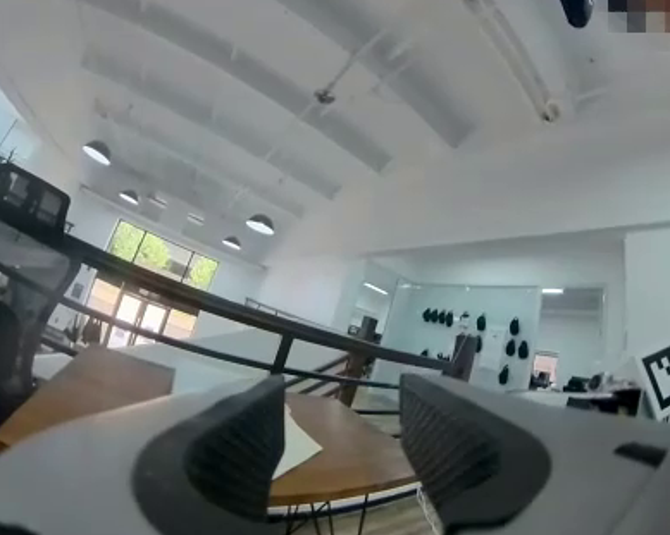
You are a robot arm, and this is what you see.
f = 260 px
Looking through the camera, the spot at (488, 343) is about 351 centimetres away.
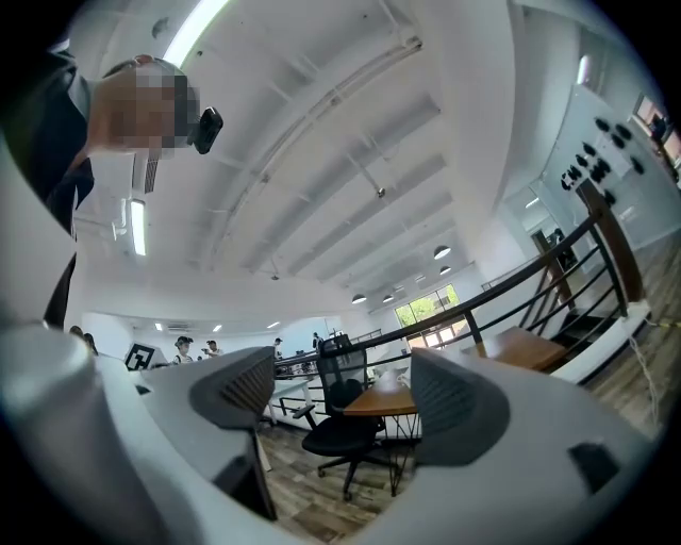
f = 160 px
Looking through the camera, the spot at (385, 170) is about 289 centimetres away.
